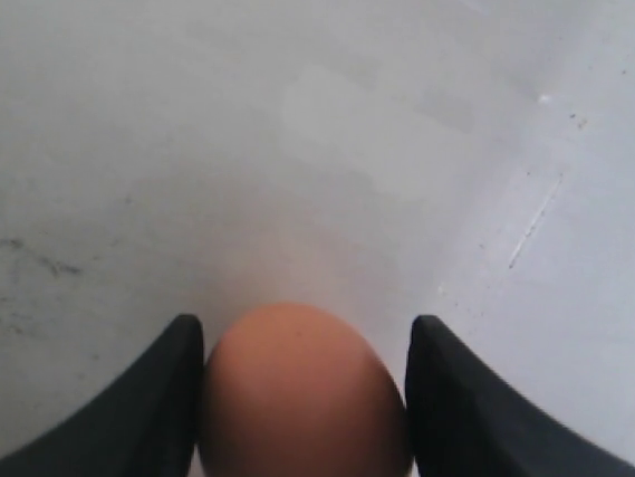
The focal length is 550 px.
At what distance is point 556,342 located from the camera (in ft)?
0.485

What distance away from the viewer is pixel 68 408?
0.135m

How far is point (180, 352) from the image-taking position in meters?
0.100

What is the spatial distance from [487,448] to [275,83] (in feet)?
0.268

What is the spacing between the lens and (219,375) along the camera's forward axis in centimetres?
10.8

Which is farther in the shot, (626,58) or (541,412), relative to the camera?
(626,58)

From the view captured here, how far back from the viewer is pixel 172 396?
95 millimetres

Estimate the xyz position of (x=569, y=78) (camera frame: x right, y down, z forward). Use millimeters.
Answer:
(58, -37, 128)

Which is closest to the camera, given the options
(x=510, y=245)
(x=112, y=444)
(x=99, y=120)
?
(x=112, y=444)

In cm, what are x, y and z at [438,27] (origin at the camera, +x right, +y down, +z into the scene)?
(2.7, -4.7, 12.0)

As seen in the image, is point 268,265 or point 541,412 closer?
point 541,412

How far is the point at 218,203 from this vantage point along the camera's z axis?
12.5 cm

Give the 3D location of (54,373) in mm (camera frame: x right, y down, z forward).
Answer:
(-62, 32, 132)

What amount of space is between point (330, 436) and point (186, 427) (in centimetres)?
2.7

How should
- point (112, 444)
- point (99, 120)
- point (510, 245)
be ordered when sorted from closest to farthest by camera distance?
point (112, 444)
point (99, 120)
point (510, 245)

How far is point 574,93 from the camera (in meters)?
0.129

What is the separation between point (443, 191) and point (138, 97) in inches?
2.85

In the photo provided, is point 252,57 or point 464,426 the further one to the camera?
point 252,57

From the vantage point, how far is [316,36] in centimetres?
11.7

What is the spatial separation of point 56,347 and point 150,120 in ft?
0.191

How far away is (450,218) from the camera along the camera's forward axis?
5.27 inches

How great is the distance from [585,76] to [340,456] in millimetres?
100

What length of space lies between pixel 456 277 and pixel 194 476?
0.275ft
